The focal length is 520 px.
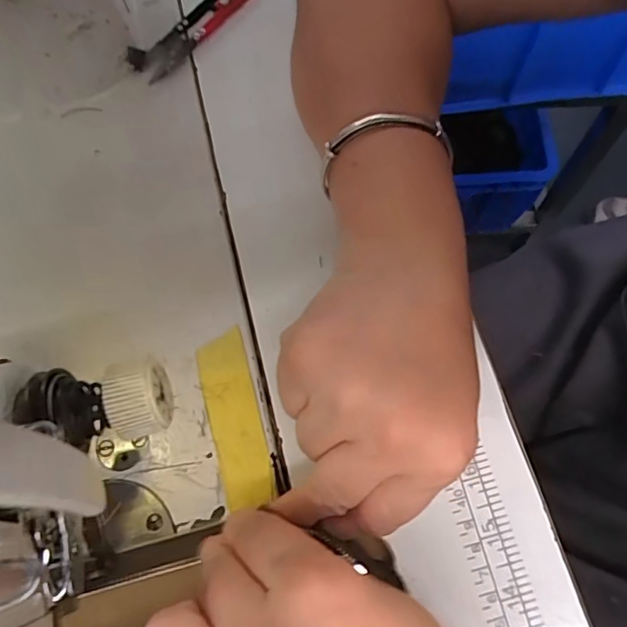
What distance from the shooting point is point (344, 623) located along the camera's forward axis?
0.492 feet

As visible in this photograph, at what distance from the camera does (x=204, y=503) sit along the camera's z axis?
0.24 metres

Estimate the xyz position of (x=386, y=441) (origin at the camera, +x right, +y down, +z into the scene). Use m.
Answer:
(0.024, 0.043, 0.173)

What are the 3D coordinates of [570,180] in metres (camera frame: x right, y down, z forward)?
(0.422, -0.218, 0.842)

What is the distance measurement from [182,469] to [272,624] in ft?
0.37

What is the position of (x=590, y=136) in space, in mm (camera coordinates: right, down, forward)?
(405, -259, 749)

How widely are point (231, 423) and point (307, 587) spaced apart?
0.367 feet

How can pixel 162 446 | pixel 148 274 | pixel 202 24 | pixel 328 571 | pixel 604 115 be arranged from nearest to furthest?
pixel 328 571 < pixel 162 446 < pixel 148 274 < pixel 202 24 < pixel 604 115

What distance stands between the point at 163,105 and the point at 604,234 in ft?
1.23

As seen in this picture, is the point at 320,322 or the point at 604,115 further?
the point at 604,115

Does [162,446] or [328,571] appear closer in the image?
[328,571]

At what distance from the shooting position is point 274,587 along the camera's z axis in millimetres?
162

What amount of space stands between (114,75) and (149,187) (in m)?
0.08

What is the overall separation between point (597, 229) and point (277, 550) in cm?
42.6

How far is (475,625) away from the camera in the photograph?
0.729ft

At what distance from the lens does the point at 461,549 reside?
23.2cm

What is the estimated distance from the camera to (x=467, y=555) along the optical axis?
0.23 meters

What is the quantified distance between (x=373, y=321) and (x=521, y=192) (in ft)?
2.34

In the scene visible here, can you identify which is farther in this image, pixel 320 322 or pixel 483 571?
pixel 483 571

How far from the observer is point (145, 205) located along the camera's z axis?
0.31 m

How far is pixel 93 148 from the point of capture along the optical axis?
1.035 ft

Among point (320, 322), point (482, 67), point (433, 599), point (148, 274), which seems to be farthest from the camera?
point (482, 67)

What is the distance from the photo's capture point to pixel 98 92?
0.32m
